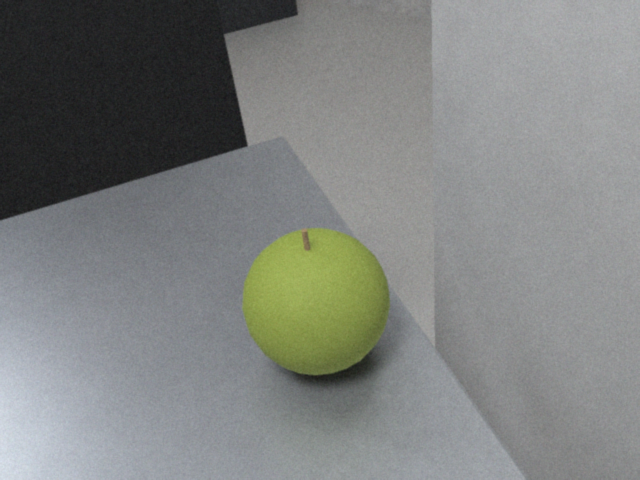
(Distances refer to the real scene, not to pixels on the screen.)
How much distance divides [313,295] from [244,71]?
7.712 feet

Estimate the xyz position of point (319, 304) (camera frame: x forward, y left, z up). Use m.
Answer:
(0.265, 0.000, -0.026)

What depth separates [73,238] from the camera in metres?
0.406

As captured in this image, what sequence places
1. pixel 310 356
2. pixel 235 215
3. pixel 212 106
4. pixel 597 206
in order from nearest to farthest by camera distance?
pixel 310 356 < pixel 597 206 < pixel 235 215 < pixel 212 106

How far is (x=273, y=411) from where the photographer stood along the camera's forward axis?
29.0cm

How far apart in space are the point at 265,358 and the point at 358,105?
1956 mm

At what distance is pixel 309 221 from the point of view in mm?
392

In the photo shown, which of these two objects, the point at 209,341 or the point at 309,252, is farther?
the point at 209,341

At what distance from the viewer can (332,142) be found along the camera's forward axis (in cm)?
203.9

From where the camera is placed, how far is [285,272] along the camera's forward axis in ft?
0.891

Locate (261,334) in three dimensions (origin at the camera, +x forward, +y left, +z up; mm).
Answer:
(277, 24, -39)

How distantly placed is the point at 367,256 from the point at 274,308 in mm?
46

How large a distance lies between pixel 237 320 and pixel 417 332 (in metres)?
0.090

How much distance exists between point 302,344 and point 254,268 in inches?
1.59

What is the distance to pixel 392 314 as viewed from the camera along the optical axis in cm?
32.6

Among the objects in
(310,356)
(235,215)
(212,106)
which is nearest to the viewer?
(310,356)

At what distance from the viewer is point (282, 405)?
11.50 inches

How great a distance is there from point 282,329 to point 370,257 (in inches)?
1.95

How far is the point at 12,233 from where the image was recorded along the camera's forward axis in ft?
1.370

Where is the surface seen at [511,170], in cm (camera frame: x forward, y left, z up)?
(43.9, -12.6, 4.6)

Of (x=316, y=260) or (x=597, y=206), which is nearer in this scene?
(x=316, y=260)

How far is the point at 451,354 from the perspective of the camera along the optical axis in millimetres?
659

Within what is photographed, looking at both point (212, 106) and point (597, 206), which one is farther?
point (212, 106)
